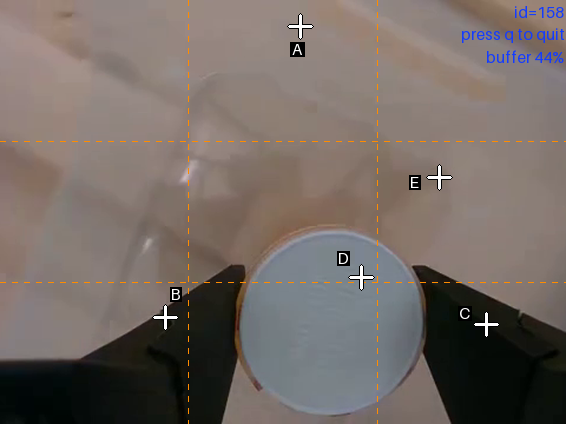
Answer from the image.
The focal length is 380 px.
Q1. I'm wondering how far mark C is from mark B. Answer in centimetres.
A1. Approximately 6.0 cm.

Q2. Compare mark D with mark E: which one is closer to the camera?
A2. Mark D.

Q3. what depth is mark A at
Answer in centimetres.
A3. Approximately 14.8 cm.

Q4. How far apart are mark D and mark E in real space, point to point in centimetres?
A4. Approximately 8.9 cm.

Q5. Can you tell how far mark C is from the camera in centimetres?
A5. Approximately 7.0 cm.

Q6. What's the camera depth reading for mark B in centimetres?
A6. Approximately 7.4 cm.

